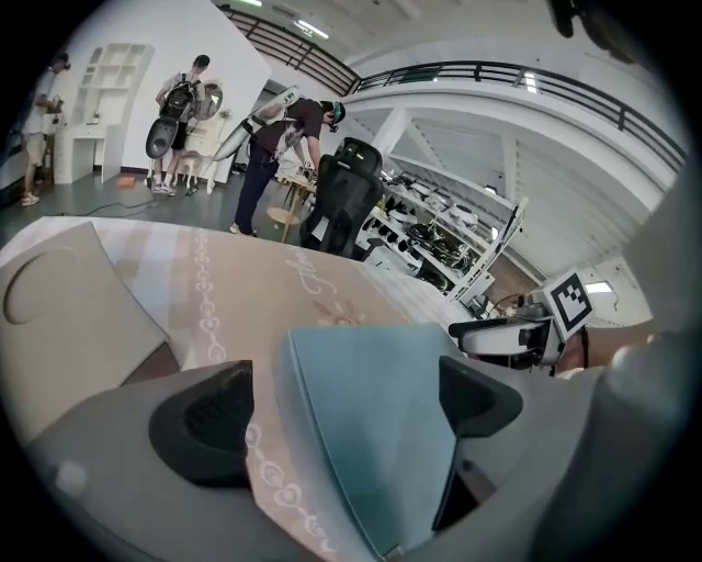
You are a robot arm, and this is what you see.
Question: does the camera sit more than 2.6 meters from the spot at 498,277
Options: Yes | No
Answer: Yes

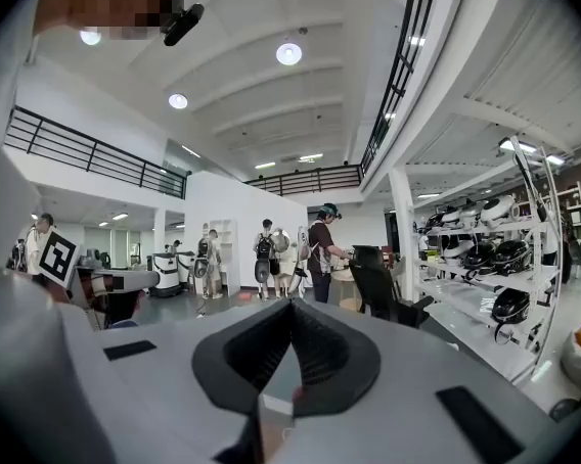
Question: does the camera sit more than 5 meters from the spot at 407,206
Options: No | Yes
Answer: No

